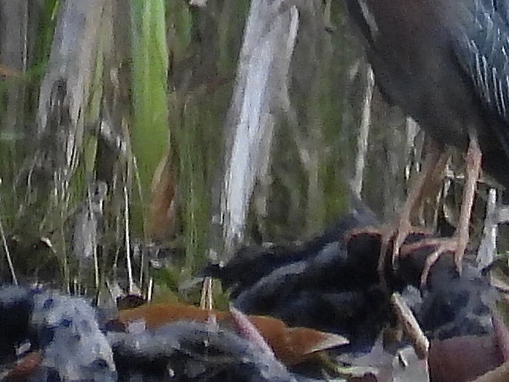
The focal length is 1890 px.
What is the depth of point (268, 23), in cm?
113.7
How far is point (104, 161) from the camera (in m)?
1.141
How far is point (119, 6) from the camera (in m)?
1.191
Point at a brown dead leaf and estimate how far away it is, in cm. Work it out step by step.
Position in the image: (268, 329)
Edge pixels: (119, 312), (347, 342)
Span in the image = sqrt((347 - 119)^2 + (342 - 312)^2) = 230 px
Actual span ≈ 11.8 cm
Depth = focal length * actual span / span in the image = 1890 * 11.8 / 230 = 97.0 cm
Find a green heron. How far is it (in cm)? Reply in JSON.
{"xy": [437, 28], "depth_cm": 113.5}
